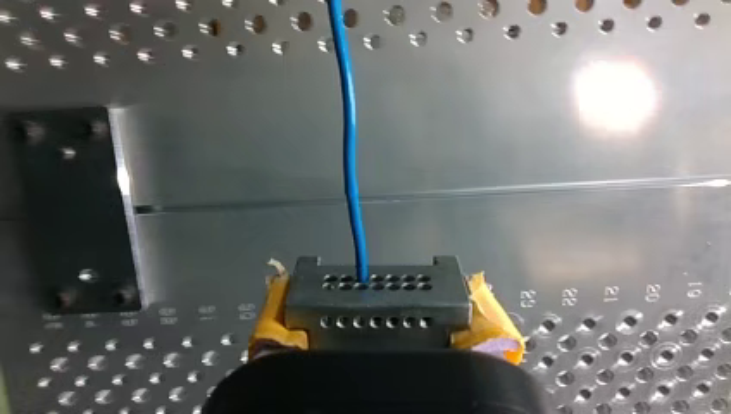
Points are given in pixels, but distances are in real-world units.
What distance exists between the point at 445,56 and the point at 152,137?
0.138 m

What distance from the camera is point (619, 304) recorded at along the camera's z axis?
10.07 inches

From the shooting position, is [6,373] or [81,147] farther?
[6,373]

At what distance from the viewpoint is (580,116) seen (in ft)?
0.765

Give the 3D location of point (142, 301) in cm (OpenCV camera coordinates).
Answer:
(-11.1, 3.9, 25.6)

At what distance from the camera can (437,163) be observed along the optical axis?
24.0 cm

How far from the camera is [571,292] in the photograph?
10.03 inches

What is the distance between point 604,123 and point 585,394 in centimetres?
13.8

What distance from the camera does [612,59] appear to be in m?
0.227

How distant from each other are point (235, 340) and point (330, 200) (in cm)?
8.9

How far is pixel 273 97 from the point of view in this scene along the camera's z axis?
235mm

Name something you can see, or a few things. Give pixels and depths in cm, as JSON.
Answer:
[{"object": "plain strip", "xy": [518, 233], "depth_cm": 24.8}]

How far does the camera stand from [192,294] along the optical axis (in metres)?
0.260

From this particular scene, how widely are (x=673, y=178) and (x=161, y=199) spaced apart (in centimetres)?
23.9

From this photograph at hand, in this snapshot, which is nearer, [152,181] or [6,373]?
[152,181]

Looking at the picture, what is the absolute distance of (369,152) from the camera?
240mm

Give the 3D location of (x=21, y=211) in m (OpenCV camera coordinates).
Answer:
(-0.167, -0.005, 0.251)
